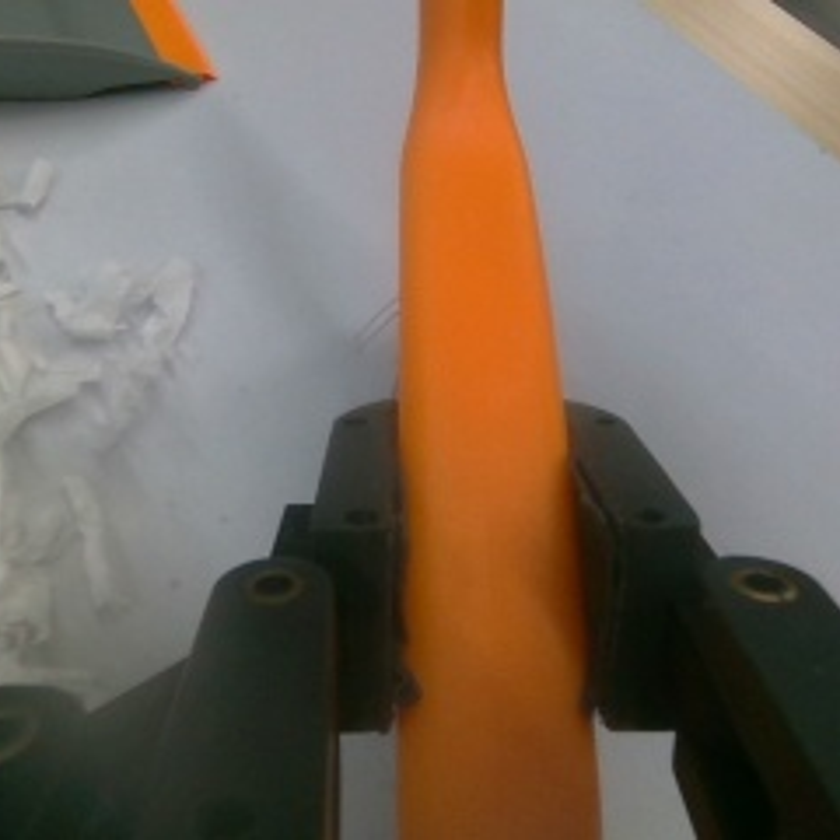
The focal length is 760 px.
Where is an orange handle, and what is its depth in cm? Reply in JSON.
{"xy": [495, 729], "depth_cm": 7.6}
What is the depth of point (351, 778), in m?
0.139
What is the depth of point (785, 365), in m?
0.211
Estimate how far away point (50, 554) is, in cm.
15.8
